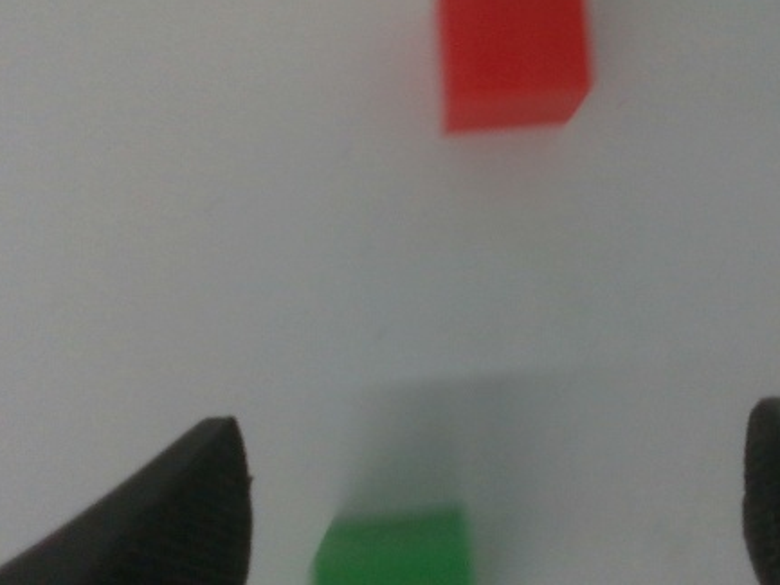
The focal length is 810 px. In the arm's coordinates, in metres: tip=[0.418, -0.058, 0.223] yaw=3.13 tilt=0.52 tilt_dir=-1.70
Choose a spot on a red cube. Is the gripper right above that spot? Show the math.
Red cube: at (514, 31)
Where the gripper would land: (464, 406)
Offset right in the image: about 0.019 m
Offset up in the image: about 0.124 m
Image right, in the arm's axes = (cos(yaw), sin(yaw)) = (cos(3.13), sin(3.13)) = (-1.000, 0.012)
Image up, in the arm's axes = (-sin(yaw), cos(yaw)) = (-0.012, -1.000)
Move = offset right * image right + offset up * image up = 0.019 * (-1.000, 0.012) + 0.124 * (-0.012, -1.000) = (-0.020, -0.124) m
Goal = tip + move = (0.418, -0.058) + (-0.020, -0.124) = (0.398, -0.182) m
Length of the move = sqrt((-0.020)^2 + (-0.124)^2) = 0.126 m
Lined up (within 0.02 m)? 0.126 >= 0.02, so no
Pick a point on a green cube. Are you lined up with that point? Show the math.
Green cube: at (391, 546)
Where the gripper would land: (464, 406)
Offset right in the image: about -0.027 m
Offset up in the image: about -0.044 m
Image right, in the arm's axes = (cos(yaw), sin(yaw)) = (cos(3.13), sin(3.13)) = (-1.000, 0.012)
Image up, in the arm's axes = (-sin(yaw), cos(yaw)) = (-0.012, -1.000)
Move = offset right * image right + offset up * image up = -0.027 * (-1.000, 0.012) + (-0.044) * (-0.012, -1.000) = (0.028, 0.044) m
Goal = tip + move = (0.418, -0.058) + (0.028, 0.044) = (0.446, -0.014) m
Length of the move = sqrt(0.028^2 + 0.044^2) = 0.052 m
Lined up (within 0.02 m)? 0.052 >= 0.02, so no
